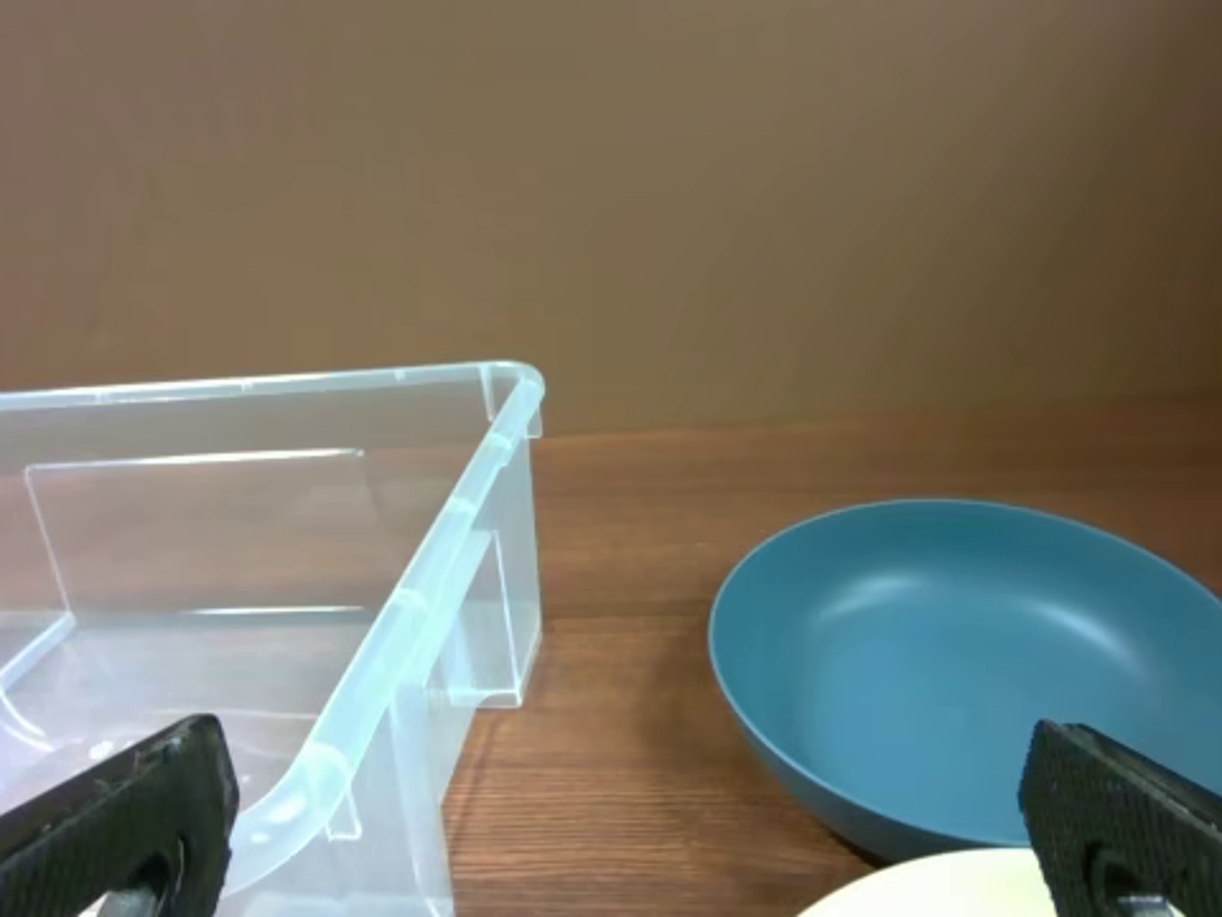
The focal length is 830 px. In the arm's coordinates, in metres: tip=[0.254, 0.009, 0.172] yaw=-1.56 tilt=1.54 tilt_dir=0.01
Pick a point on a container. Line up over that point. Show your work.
Container: at (235, 548)
Spot straight below the gripper: below the image
Error right in the image ≈ -0.234 m
Error up in the image ≈ 0.296 m
Image right, in the arm's axes = (cos(yaw), sin(yaw)) = (cos(-1.56), sin(-1.56)) = (0.011, -1.000)
Image up, in the arm's axes = (-sin(yaw), cos(yaw)) = (1.000, 0.011)
Move = error right × image right + error up × image up = -0.234 × (0.011, -1.000) + 0.296 × (1.000, 0.011) = (0.293, 0.237) m
New position = tip + move = (0.254, 0.009) + (0.293, 0.237) = (0.547, 0.246) m
Distance to move = √(0.293² + 0.237²) = 0.377 m
Lined up already (within 0.02 m)? 0.377 ≥ 0.02, so no
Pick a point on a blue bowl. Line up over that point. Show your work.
Blue bowl: at (930, 622)
Spot straight below the gripper: below the image
Error right in the image ≈ 0.117 m
Error up in the image ≈ 0.249 m
Image right, in the arm's axes = (cos(yaw), sin(yaw)) = (cos(-1.56), sin(-1.56)) = (0.011, -1.000)
Image up, in the arm's axes = (-sin(yaw), cos(yaw)) = (1.000, 0.011)
Move = error right × image right + error up × image up = 0.117 × (0.011, -1.000) + 0.249 × (1.000, 0.011) = (0.250, -0.114) m
New position = tip + move = (0.254, 0.009) + (0.250, -0.114) = (0.504, -0.105) m
Distance to move = √(0.250² + (-0.114)²) = 0.275 m
Lined up already (within 0.02 m)? 0.275 ≥ 0.02, so no
